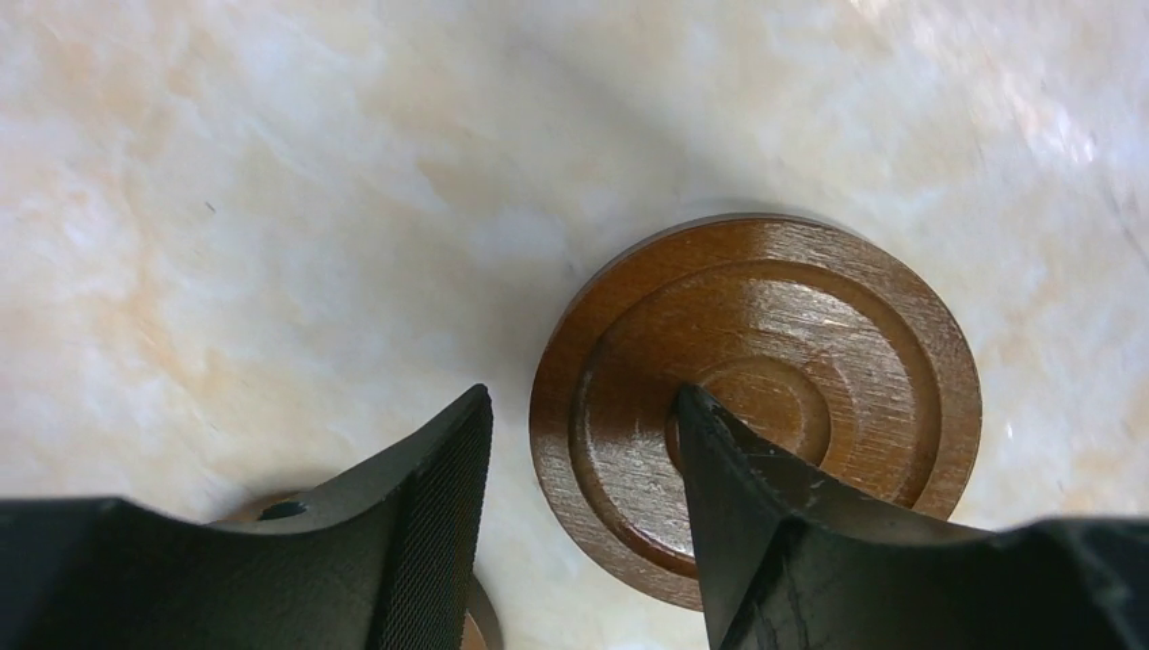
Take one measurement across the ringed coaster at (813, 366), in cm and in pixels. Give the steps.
True span ≈ 10.8 cm
Edges: (537, 472), (954, 319)
Apparent span = √((954 − 537)² + (472 − 319)²) = 444 px
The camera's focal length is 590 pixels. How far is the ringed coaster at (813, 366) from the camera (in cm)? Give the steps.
Distance = focal length × true span / apparent span = 590 × 10.8 / 444 = 14.4 cm
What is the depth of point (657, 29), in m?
0.130
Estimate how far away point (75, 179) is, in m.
0.157
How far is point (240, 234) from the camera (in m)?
0.156
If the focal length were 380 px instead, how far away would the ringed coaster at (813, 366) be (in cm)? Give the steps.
Distance = focal length × true span / apparent span = 380 × 10.8 / 444 = 9.2 cm
